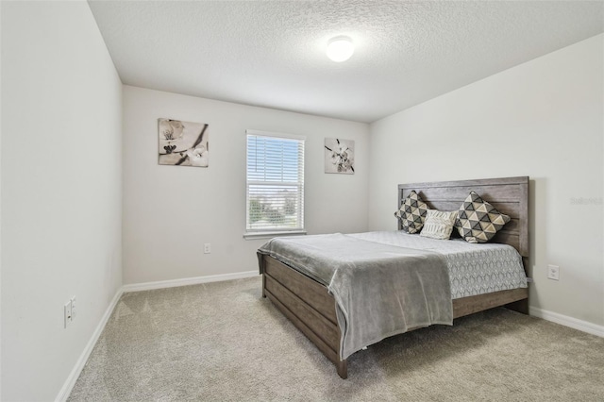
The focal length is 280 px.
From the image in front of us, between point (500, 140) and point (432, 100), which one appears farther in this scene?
point (432, 100)

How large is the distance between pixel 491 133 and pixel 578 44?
93 cm

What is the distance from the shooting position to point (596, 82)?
229cm

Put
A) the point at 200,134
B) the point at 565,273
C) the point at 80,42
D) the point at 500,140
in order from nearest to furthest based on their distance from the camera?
1. the point at 80,42
2. the point at 565,273
3. the point at 500,140
4. the point at 200,134

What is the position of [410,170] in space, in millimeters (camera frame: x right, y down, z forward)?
(1560, -443, 4074)

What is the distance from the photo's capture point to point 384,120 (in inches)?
179

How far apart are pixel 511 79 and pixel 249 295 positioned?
3544 millimetres

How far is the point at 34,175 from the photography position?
1.21 metres

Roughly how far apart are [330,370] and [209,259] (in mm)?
2431

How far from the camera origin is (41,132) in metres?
1.27

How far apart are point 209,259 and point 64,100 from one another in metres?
2.56

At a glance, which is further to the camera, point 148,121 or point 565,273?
point 148,121

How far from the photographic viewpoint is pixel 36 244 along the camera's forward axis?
4.03ft

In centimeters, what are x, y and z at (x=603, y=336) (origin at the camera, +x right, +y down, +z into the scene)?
(237, 106, 222)

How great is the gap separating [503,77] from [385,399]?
10.4ft

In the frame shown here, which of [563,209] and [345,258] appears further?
[563,209]

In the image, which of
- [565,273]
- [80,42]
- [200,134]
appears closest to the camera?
[80,42]

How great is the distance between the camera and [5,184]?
3.29 ft

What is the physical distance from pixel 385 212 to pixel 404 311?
2.73 meters

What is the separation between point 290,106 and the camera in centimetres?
397

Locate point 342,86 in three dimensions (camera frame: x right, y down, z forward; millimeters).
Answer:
(466, -1331, 3275)

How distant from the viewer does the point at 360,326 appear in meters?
1.72

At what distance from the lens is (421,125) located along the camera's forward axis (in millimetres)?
3889
